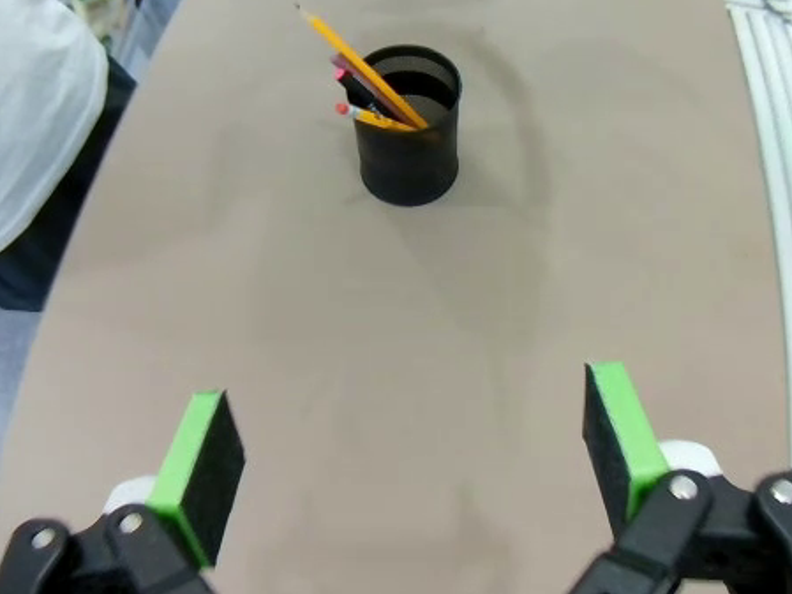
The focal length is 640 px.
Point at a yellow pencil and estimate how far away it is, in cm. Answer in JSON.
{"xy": [369, 80], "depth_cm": 42.2}
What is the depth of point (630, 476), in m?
0.099
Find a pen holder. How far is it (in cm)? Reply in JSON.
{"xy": [408, 168], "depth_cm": 47.5}
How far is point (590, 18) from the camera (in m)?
0.616
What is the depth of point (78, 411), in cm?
44.1
